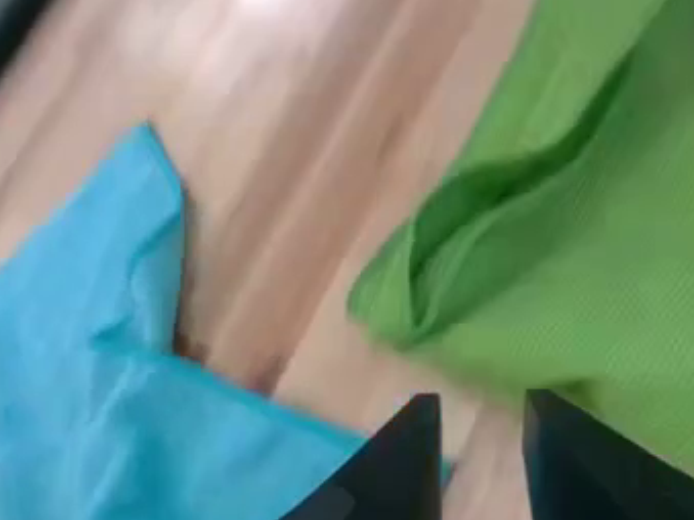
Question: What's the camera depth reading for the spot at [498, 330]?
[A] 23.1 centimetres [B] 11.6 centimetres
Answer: A

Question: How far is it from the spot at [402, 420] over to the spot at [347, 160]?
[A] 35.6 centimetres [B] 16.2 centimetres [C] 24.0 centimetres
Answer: C

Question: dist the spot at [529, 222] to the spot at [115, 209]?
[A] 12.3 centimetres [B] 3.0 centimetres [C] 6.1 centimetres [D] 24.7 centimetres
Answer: D

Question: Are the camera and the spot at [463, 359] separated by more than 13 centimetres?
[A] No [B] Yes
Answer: B

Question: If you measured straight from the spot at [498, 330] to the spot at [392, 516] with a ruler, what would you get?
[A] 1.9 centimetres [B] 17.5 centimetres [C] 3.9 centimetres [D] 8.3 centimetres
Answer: B

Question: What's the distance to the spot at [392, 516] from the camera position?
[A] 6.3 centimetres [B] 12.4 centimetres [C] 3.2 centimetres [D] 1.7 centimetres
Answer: A

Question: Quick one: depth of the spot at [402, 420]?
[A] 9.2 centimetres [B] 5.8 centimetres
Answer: A

